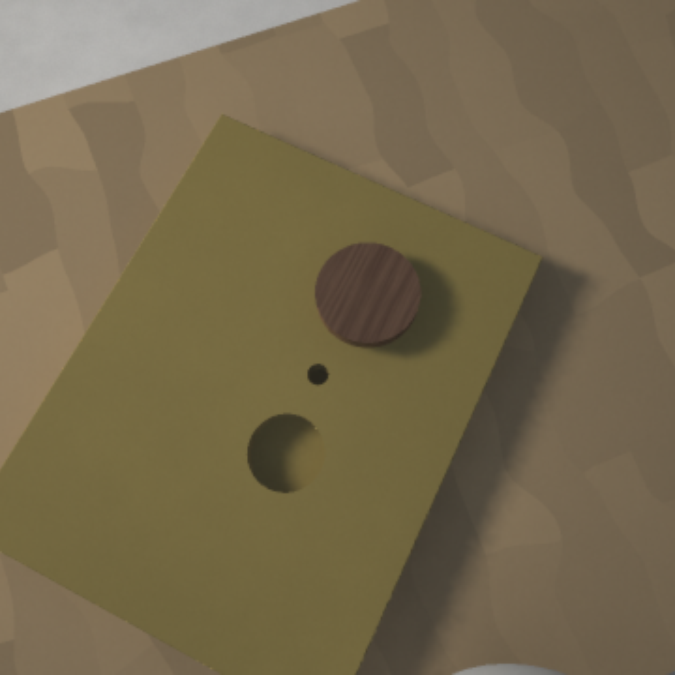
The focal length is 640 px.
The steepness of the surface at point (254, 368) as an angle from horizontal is 0°.
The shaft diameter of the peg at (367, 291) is 1.6 inches.
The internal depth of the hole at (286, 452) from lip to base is 0.3 inches.
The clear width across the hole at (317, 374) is 0.3 inches.
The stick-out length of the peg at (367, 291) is 0.3 inches.
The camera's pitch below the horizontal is 75°.
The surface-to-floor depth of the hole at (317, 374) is 0.4 inches.
